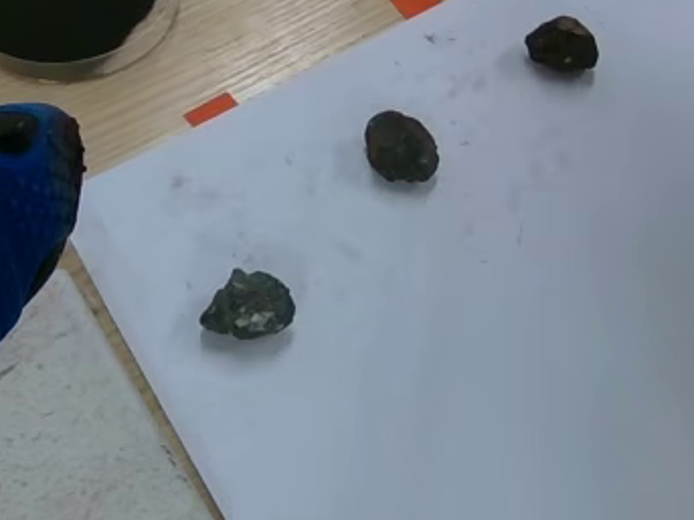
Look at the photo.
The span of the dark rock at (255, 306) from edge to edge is 2.5 centimeters.
